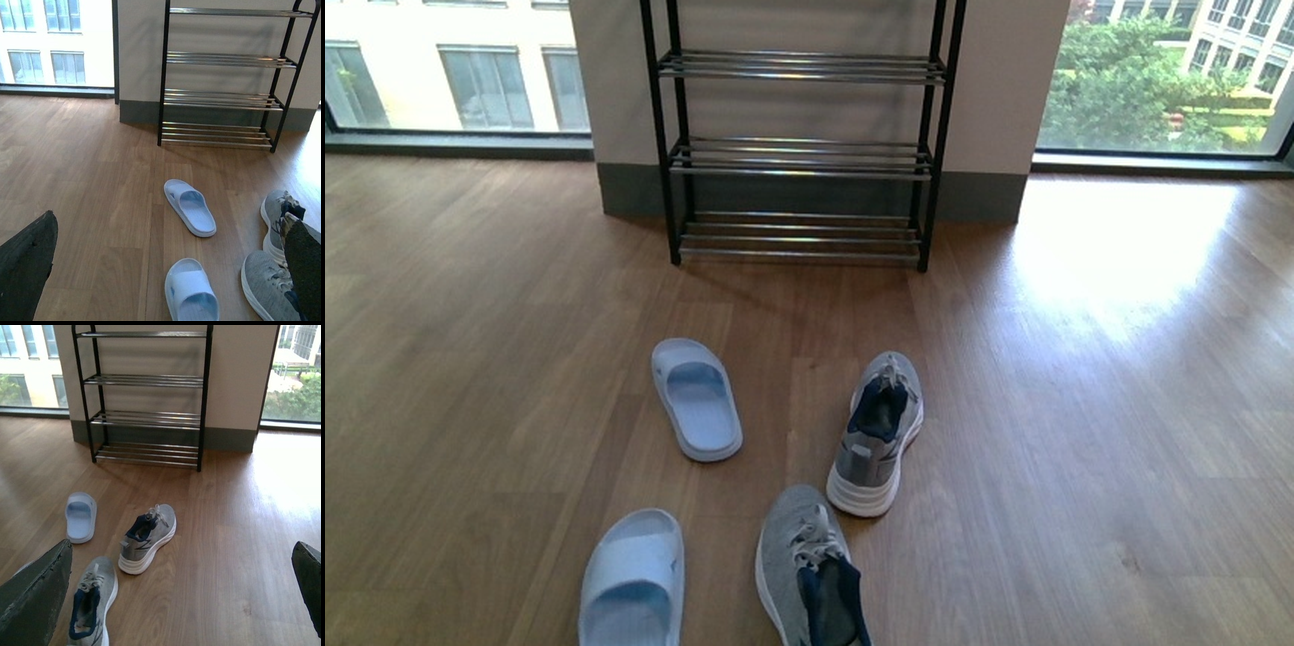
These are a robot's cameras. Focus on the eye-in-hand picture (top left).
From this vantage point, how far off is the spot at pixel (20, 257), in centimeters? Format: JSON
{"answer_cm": 7.2}
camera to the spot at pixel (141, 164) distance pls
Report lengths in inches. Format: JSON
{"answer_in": 41.6}
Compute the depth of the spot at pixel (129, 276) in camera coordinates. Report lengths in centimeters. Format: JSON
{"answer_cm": 64.7}
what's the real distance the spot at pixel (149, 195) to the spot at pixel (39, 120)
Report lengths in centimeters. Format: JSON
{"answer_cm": 82.8}
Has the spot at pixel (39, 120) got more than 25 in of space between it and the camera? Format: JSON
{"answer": true}
